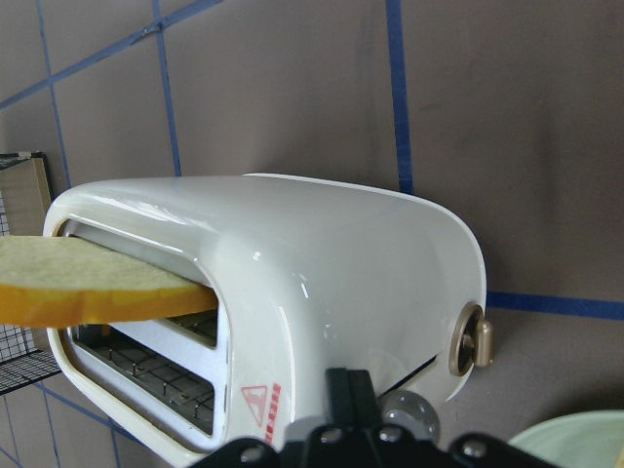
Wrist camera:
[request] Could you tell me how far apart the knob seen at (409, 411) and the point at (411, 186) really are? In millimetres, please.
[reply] 170
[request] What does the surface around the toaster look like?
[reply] It is a brownish-grey surface marked with lines of blue tape.
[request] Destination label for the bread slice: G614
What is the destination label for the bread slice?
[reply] G614
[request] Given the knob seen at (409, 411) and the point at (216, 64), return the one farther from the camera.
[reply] point at (216, 64)
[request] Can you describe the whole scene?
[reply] A glossy white toaster sits on a brownish-grey surface crossed by blue lines, with a piece that looks like a slice of bread at one of its slots. A black wire rack or basket is at the left edge, and part of a pale green dish shows at the lower right. Dark gripper parts are visible at the bottom.
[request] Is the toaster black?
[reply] No, it's white.
